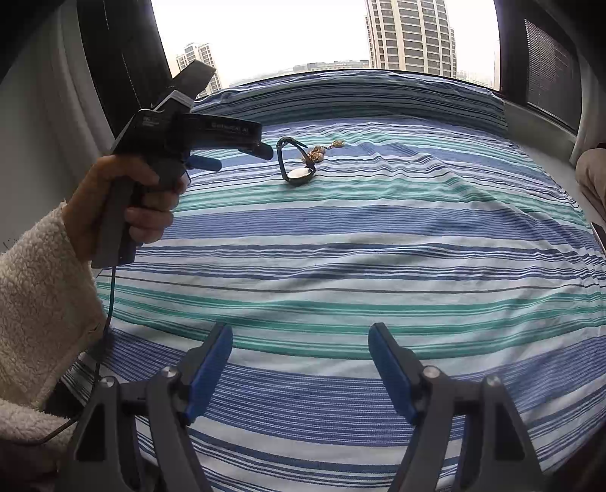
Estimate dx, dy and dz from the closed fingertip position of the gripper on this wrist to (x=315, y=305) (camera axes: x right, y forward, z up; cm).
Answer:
(1.3, 6.9, -0.2)

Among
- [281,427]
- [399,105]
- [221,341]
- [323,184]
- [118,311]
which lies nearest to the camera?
[221,341]

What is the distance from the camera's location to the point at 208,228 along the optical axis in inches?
11.96

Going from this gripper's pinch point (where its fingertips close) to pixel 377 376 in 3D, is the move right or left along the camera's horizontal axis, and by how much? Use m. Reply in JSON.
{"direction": "right", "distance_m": 0.056}

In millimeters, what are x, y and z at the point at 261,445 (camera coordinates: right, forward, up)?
(-27, 127, -132)

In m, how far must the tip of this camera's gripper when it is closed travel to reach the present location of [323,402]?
0.069

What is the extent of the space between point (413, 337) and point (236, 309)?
0.157 m

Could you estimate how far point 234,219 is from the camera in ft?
0.999

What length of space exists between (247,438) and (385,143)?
48.9 centimetres

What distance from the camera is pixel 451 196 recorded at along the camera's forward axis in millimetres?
263

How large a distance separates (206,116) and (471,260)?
286mm

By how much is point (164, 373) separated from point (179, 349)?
5.52 inches

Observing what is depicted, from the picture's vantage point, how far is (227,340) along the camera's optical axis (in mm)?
108

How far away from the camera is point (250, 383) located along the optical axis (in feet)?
0.529

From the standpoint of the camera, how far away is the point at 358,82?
0.481 metres

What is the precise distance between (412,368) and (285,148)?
469mm

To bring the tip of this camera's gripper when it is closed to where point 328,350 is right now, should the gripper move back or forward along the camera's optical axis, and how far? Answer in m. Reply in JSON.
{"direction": "forward", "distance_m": 0.041}

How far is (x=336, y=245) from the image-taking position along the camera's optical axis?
0.781ft

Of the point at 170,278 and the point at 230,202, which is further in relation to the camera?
the point at 230,202

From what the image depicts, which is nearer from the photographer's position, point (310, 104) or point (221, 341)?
point (221, 341)

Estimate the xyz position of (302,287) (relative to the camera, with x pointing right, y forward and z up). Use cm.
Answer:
(0.3, 21.3, -2.4)

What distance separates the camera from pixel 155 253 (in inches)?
11.49

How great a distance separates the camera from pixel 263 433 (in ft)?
0.438

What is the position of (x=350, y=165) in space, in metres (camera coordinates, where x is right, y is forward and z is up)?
(0.084, 0.352, 0.157)

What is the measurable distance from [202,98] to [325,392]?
3.062 ft

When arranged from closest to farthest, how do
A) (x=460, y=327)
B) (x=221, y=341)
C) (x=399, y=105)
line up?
1. (x=221, y=341)
2. (x=460, y=327)
3. (x=399, y=105)
